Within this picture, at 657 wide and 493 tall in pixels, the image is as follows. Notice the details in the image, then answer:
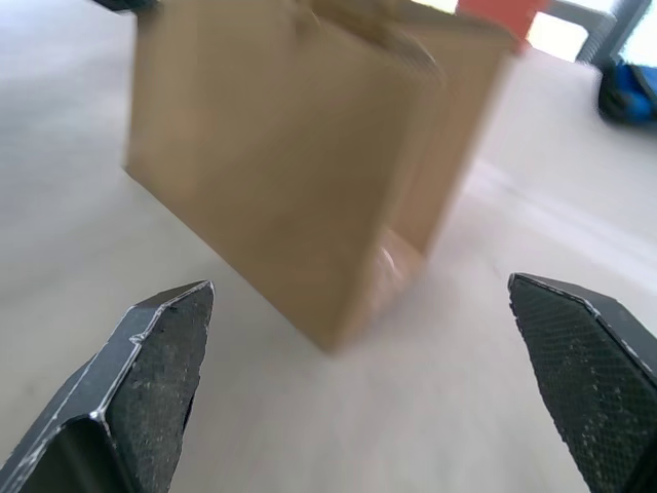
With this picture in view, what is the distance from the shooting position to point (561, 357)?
0.266 feet

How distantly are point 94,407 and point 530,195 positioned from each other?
343 millimetres

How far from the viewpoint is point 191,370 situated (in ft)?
0.284

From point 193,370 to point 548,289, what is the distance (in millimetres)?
79

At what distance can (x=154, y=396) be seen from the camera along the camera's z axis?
69 mm

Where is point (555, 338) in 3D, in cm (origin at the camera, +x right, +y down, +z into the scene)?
(4.8, 1.9, 8.3)

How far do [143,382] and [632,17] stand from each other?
999 millimetres

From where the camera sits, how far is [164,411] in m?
0.072

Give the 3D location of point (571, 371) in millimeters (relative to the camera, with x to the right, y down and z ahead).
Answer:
(48, 24, 77)

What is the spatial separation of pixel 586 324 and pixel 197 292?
0.079 metres

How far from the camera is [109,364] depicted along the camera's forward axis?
63 mm

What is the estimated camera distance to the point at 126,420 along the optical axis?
0.200 ft

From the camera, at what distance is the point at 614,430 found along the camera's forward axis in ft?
0.214

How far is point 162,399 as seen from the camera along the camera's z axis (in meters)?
0.072

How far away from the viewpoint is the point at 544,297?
0.286 ft

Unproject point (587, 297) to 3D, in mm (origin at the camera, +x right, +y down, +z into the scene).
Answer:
(50, 10, 76)

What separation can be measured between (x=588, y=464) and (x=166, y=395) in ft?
0.252

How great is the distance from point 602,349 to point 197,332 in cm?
8.0
